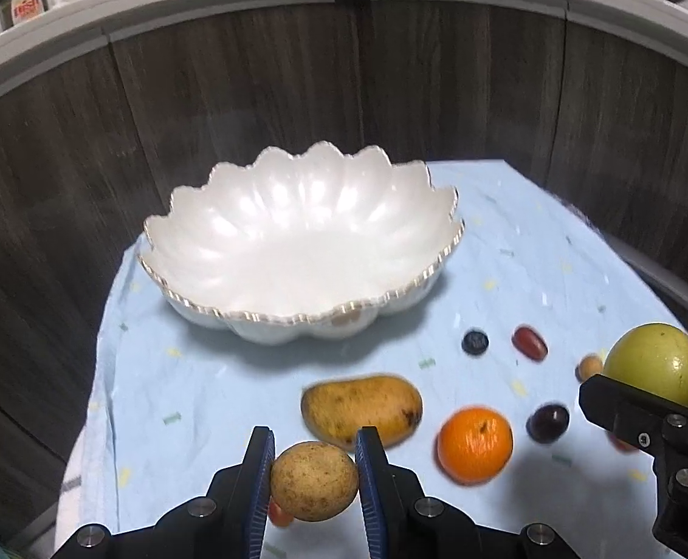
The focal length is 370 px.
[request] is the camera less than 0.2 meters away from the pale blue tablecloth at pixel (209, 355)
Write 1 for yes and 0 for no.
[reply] 0
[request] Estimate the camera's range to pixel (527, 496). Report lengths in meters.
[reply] The depth is 0.181 meters.
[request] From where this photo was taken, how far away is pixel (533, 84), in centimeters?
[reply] It's roughly 45.2 centimeters from the lens.
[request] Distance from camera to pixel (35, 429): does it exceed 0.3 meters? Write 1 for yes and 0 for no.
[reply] 1
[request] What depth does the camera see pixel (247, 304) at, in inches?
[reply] Around 12.3 inches.
